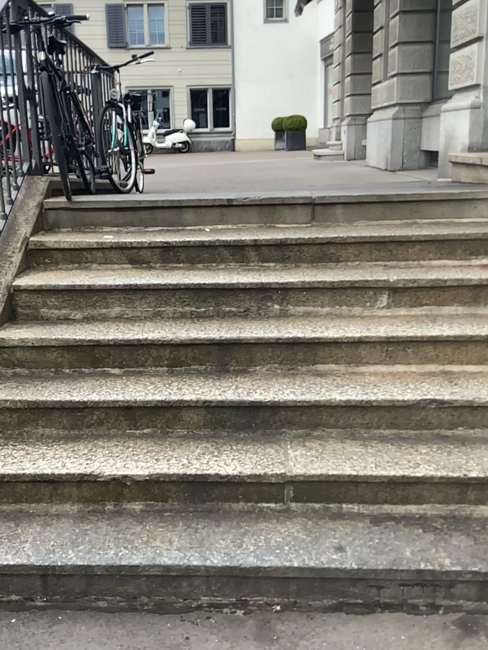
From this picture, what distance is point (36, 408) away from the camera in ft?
10.2

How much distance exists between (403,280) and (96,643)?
2201mm

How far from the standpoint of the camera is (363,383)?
3.15 meters

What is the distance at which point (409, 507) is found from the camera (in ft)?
8.98

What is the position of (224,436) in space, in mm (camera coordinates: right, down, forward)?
(-76, 443, 2992)

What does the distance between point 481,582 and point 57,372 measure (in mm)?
1862

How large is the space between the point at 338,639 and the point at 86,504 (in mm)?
1024

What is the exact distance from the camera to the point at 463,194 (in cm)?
410

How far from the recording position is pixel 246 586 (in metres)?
2.55

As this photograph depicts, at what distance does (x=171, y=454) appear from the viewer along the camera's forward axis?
2.91 meters

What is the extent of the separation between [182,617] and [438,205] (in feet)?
8.34

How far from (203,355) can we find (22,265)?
48.7 inches

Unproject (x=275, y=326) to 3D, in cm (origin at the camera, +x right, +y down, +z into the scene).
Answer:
(14, 1, 343)

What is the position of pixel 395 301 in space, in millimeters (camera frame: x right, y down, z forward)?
(713, -110, 3586)

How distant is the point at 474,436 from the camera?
2.95 metres

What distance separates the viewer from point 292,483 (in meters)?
2.83

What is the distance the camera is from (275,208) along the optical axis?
412cm

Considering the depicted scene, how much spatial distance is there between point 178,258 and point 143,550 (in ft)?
5.74
